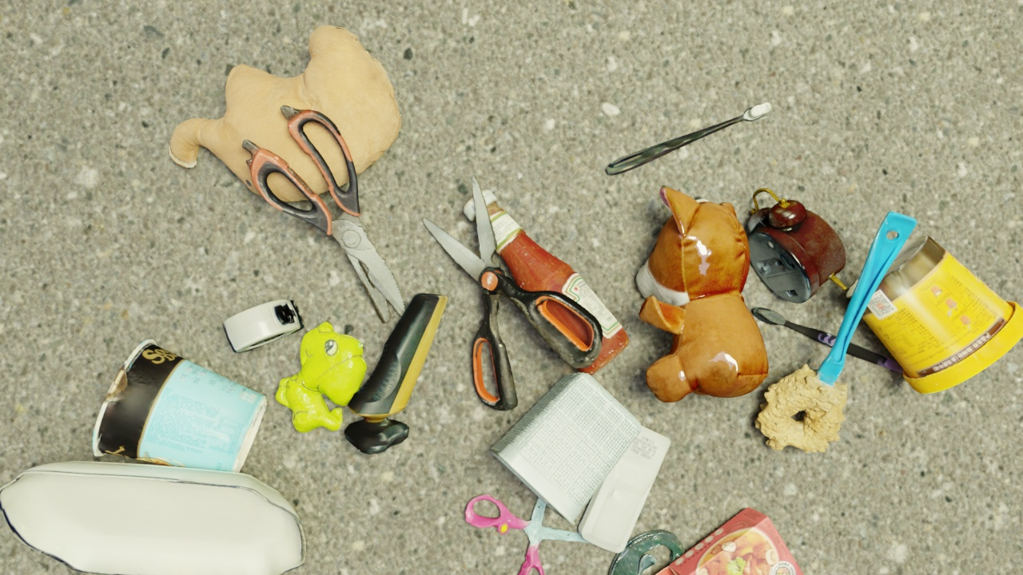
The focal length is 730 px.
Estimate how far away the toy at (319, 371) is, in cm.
71.2
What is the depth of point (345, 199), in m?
0.679
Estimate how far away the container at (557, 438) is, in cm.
68.9
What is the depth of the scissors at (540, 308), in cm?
69.5
